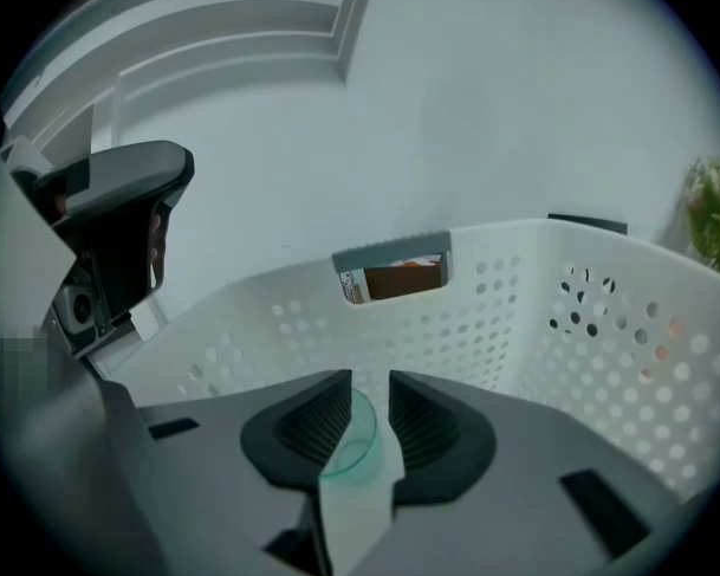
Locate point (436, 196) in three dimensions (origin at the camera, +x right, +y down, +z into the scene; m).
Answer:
(0.212, -0.253, 0.436)

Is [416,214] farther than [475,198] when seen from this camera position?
Yes

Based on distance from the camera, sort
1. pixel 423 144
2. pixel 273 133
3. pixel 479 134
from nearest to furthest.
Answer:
pixel 479 134 < pixel 423 144 < pixel 273 133

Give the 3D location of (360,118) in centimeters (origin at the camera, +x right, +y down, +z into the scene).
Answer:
(-0.6, -59.8, 48.5)

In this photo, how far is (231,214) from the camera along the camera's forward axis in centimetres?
50.1

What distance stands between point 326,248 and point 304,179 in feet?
0.892

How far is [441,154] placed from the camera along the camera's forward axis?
0.362 metres

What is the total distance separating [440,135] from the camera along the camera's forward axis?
1.103 ft

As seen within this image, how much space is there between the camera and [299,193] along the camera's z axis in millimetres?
576

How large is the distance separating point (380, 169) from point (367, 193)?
102 millimetres

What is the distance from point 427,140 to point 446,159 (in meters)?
0.083

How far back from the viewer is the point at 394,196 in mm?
581

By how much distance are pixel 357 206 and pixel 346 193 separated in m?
0.064

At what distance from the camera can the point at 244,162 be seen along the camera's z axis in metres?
0.469

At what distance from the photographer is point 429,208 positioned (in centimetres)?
47.3

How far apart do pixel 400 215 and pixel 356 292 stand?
330 millimetres

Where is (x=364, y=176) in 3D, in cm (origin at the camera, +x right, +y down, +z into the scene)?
(1.4, -40.0, 57.8)

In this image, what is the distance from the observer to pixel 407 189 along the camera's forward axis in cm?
51.6

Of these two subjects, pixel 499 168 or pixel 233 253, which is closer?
pixel 499 168

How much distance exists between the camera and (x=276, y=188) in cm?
54.1

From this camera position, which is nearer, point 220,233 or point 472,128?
point 472,128

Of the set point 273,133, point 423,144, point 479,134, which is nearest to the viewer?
point 479,134

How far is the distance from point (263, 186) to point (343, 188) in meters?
0.285
